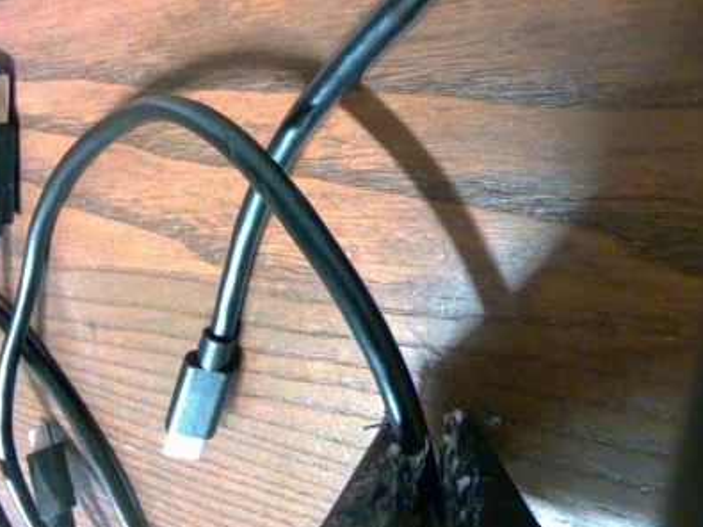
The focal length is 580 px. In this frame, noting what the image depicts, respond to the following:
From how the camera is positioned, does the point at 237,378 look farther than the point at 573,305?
Yes

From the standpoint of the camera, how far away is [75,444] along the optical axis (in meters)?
0.181

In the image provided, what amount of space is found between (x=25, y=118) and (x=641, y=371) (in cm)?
14.2

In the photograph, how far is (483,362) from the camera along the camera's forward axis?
0.087 meters

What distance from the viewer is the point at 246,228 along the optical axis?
0.342ft

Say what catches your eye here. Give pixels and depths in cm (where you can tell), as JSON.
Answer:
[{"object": "black cable", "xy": [178, 105]}, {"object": "small silver-tipped plug", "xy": [196, 408], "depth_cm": 12.7}]

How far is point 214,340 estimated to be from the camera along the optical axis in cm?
11.8

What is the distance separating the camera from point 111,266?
141 millimetres

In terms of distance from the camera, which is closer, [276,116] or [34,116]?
[276,116]

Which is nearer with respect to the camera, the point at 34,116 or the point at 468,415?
the point at 468,415

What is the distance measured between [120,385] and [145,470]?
0.025 m

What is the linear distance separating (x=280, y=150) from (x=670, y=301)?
0.062m

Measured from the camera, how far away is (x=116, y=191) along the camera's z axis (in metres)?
0.131

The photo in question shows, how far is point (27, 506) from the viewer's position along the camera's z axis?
18.9cm

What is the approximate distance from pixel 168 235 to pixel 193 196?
0.013 metres

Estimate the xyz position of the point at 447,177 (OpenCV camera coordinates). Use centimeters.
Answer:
(1.4, -1.2, 8.2)

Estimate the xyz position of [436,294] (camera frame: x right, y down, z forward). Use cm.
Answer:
(1.3, 0.5, 8.9)

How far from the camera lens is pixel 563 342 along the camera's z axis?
0.078 m
